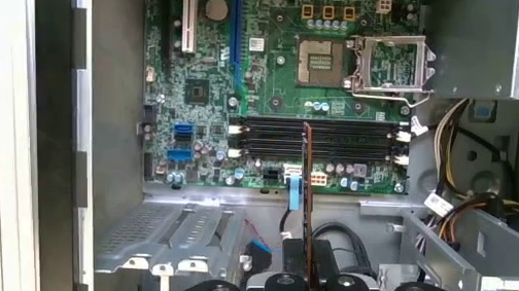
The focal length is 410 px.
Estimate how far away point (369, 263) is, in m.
0.39
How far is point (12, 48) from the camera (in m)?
0.38
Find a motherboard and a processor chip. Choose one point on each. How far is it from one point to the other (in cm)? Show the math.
Motherboard: pixel (260, 7), depth ≈ 36.2 cm
Processor chip: pixel (321, 57), depth ≈ 36.6 cm
Offset in the image plane ≈ 7.0 cm
Depth offset = 36.6 - 36.2 = 0.4 cm
Straight-line distance = sqrt(offset in the image plane^2 + depth offset^2) = sqrt(7.0^2 + 0.4^2) = 7.0 cm
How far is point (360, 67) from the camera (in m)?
0.36
